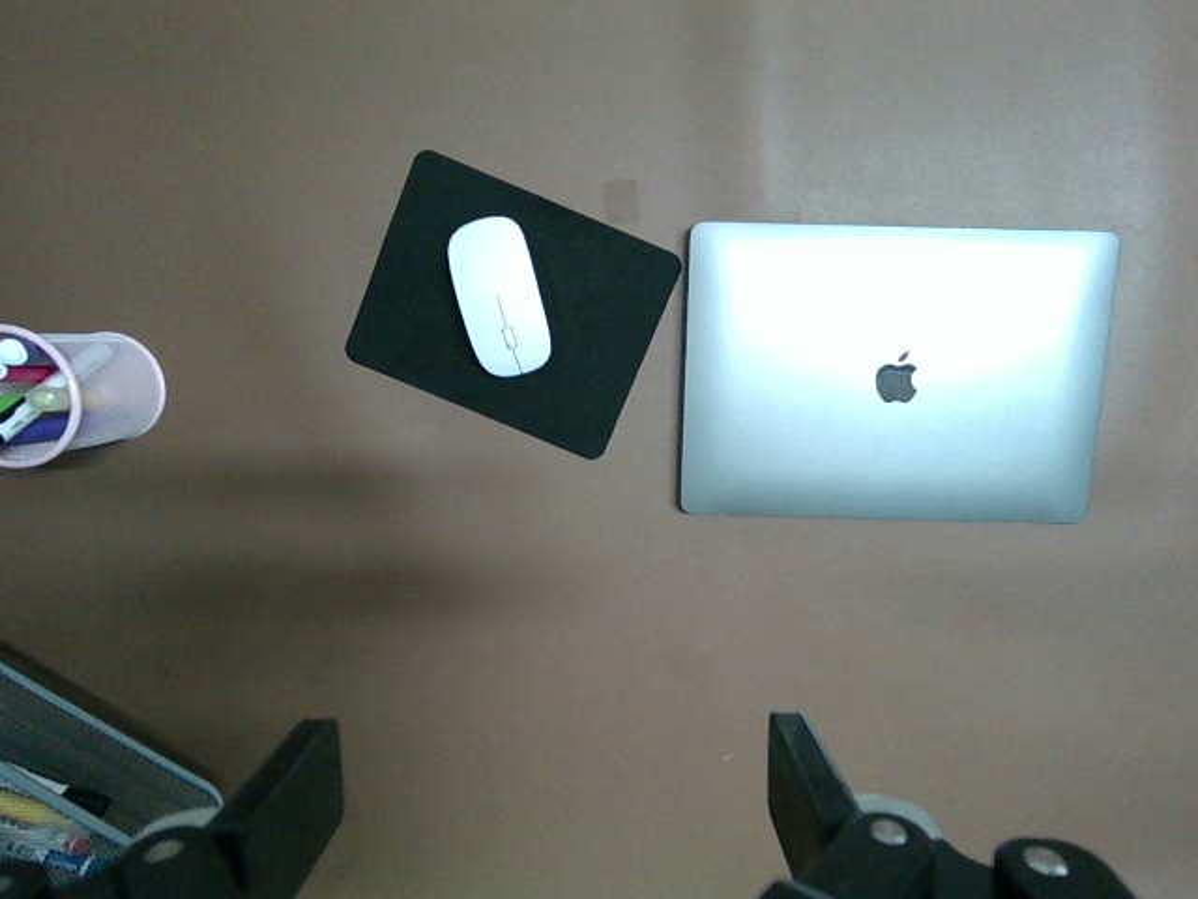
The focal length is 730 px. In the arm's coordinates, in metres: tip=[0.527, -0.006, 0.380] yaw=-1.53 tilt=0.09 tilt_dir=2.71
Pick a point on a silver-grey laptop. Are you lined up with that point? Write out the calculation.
Silver-grey laptop: pixel (884, 373)
Where the gripper would land: (611, 456)
Offset right in the picture ≈ 0.199 m
Offset up in the picture ≈ 0.058 m
Picture right, in the arm's axes = (cos(yaw), sin(yaw)) = (cos(-1.53), sin(-1.53)) = (0.041, -0.999)
Picture up, in the arm's axes = (-sin(yaw), cos(yaw)) = (0.999, 0.041)
Move = offset right × picture right + offset up × picture up = 0.199 × (0.041, -0.999) + 0.058 × (0.999, 0.041) = (0.066, -0.196) m
New position = tip + move = (0.527, -0.006) + (0.066, -0.196) = (0.593, -0.202) m
Length of the move = √(0.066² + (-0.196)²) = 0.207 m
Lined up (within 0.02 m)? 0.207 ≥ 0.02, so no
